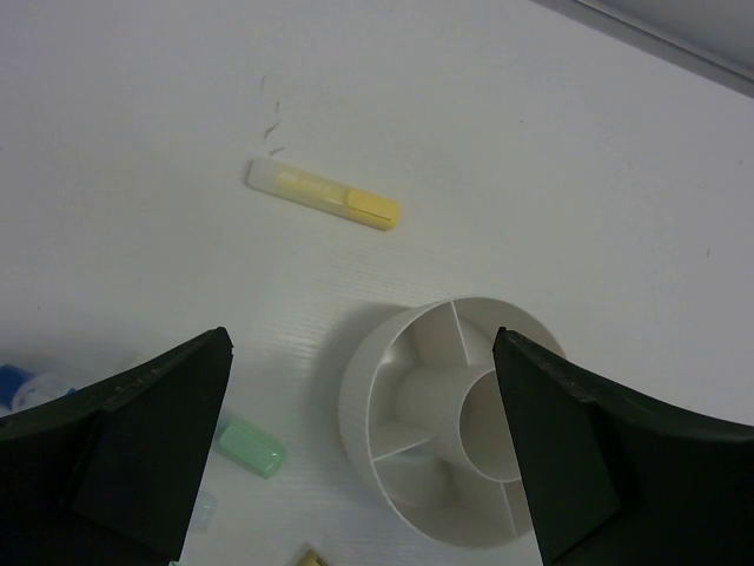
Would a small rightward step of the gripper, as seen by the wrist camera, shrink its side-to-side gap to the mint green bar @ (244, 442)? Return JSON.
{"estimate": "no"}
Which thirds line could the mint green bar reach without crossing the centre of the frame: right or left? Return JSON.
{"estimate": "left"}
